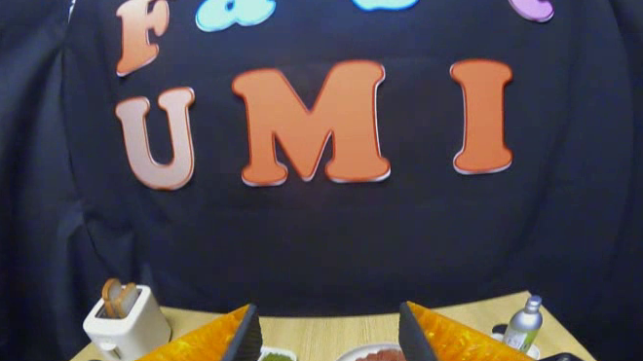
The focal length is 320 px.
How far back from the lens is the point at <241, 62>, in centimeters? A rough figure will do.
Close to 72 cm.

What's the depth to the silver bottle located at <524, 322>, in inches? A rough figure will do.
About 16 in.

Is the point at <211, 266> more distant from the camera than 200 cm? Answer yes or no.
No.

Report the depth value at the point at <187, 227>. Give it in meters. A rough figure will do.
Looks like 0.86 m.

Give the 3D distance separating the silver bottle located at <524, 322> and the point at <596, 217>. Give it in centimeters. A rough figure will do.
Straight line: 59 cm.

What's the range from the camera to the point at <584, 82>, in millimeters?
It's 603 mm away.

